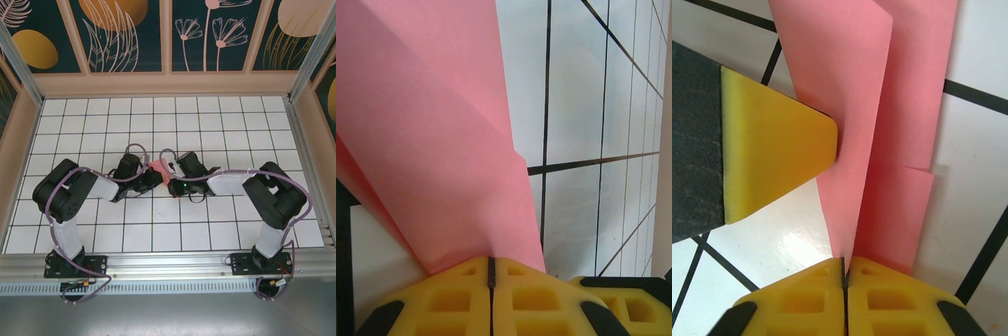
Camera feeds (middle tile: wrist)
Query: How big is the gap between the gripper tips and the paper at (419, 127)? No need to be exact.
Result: 5 cm
